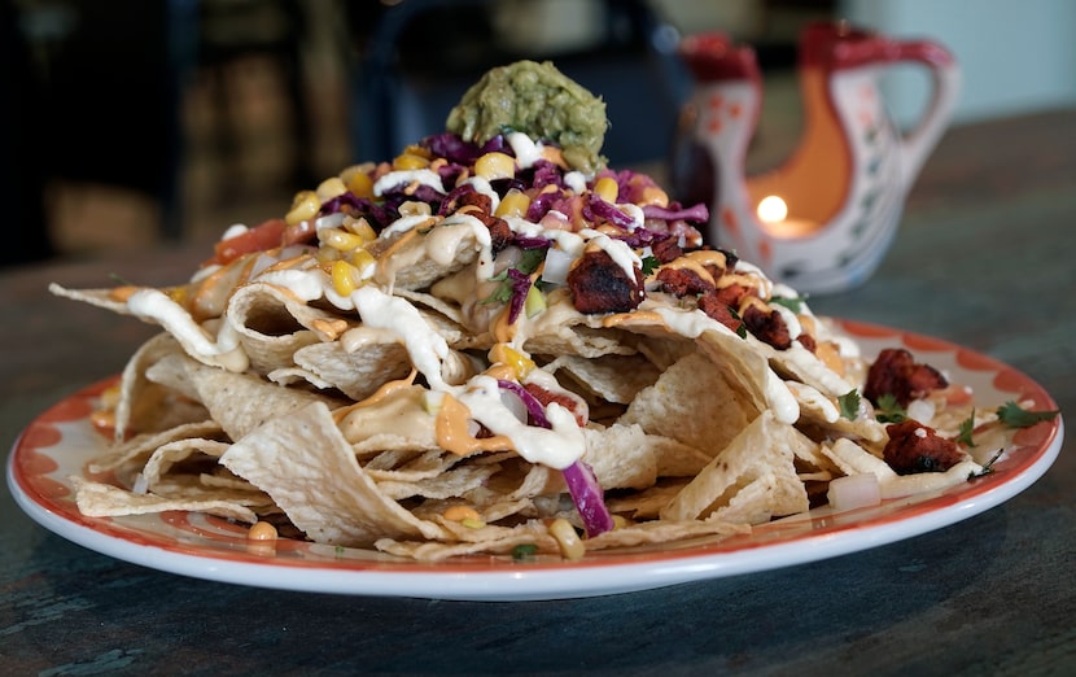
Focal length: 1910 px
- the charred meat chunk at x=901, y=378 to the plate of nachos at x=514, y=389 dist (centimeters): 14.8
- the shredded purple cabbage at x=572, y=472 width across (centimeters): 0.6
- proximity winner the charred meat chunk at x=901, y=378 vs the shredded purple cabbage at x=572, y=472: shredded purple cabbage
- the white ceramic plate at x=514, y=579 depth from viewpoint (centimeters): 45.4
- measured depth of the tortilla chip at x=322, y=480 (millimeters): 500
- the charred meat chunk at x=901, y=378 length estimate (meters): 0.026
